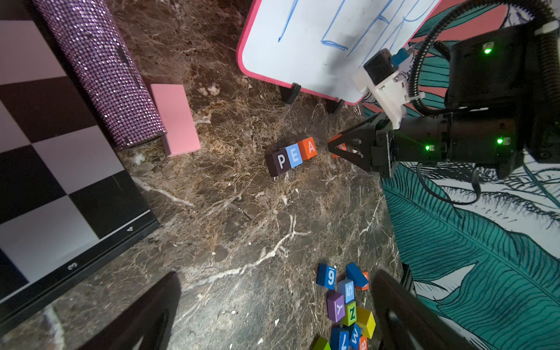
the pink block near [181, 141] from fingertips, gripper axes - 9 cm left, 3 cm up and 11 cm forward.
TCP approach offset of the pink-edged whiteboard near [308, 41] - 23 cm.
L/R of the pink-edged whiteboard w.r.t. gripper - Right.
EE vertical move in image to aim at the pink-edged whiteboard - Up.
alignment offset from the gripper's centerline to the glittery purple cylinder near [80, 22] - 13 cm left and 11 cm up.
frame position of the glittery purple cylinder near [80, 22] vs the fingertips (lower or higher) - Higher.
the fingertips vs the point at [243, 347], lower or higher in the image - Higher.
